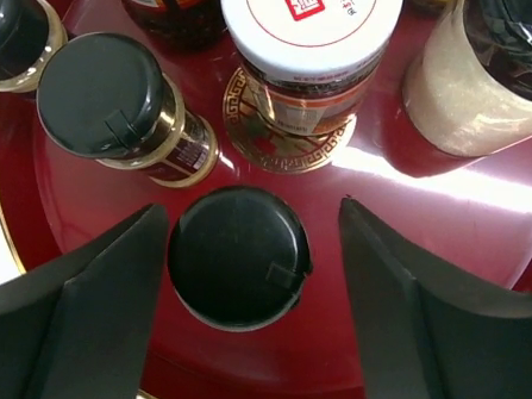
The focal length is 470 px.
the round red tray at (481,195) forward offset from the jaw tips along the gripper's axis: 51 millimeters
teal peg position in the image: Not in the image
black cap in view: Yes
